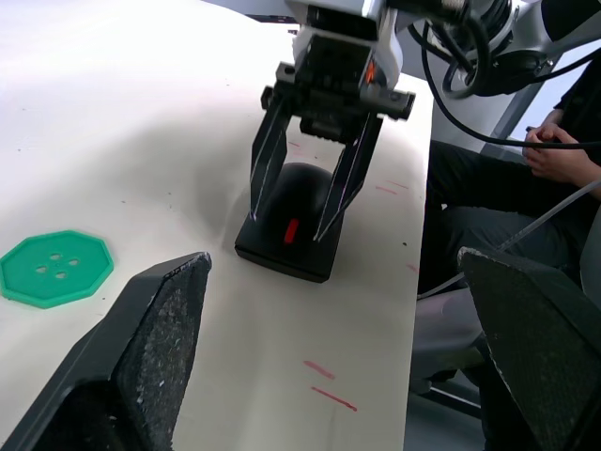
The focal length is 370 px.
Query: closer to camera: the surface at (x=175, y=356) or the black oval mouse? Return JSON.
Result: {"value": "surface at (x=175, y=356)"}
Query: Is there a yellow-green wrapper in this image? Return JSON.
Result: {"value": false}
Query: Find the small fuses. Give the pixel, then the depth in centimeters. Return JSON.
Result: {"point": null, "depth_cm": null}
